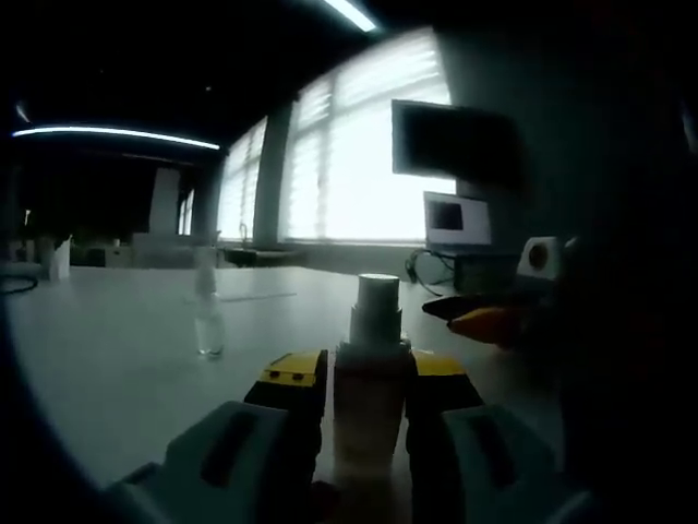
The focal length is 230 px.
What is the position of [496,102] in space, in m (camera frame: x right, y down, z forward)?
(0.796, -0.849, 0.918)

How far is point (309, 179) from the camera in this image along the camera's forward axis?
6.720 ft

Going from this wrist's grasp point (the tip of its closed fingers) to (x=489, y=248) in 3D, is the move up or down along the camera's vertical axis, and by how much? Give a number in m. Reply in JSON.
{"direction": "up", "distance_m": 0.071}

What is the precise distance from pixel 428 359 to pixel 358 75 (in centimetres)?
233.0

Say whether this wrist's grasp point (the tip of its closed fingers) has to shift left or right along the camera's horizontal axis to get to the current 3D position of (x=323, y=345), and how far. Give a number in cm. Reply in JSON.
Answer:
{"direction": "left", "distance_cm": 3.9}

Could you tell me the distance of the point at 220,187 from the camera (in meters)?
3.780

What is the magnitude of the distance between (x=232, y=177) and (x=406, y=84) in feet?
10.509

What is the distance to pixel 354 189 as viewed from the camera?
1.682m

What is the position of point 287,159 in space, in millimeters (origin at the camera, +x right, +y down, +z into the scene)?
(-742, -1011, 2310)

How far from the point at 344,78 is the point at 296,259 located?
1837 mm

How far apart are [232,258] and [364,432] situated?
238.6cm

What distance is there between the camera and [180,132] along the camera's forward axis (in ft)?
8.655

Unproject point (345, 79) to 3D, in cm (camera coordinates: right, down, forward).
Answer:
(-10.1, -170.0, 180.7)

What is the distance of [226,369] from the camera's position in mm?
186

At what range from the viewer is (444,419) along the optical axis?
5.1 cm

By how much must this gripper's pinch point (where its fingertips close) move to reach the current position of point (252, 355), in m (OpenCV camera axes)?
(-0.116, 0.067, 0.104)

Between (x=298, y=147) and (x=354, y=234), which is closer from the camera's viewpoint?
(x=354, y=234)

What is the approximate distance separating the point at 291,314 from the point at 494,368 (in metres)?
0.339

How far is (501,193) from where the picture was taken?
0.938 metres

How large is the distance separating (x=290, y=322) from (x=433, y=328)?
23.8 centimetres

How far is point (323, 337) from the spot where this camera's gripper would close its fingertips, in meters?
0.201

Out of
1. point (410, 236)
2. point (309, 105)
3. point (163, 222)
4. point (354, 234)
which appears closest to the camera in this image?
point (410, 236)

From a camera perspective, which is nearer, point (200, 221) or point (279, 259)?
point (279, 259)

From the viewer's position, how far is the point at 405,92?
1389mm

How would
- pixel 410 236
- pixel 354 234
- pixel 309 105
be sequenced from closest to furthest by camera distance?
pixel 410 236 < pixel 354 234 < pixel 309 105

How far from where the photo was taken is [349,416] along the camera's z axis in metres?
0.092

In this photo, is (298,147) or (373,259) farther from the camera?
(298,147)
